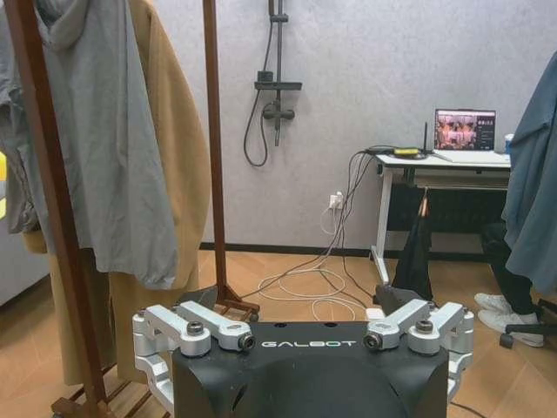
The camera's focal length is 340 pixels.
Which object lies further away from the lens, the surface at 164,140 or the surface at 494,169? The surface at 494,169, by depth.
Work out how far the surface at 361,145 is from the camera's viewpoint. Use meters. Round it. I'd estimate 2.1 m.
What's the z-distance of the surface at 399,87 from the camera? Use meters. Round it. I'd estimate 2.0 m.
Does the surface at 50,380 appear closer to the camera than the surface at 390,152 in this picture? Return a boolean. True
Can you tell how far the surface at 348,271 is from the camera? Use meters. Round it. It's 2.2 m away.
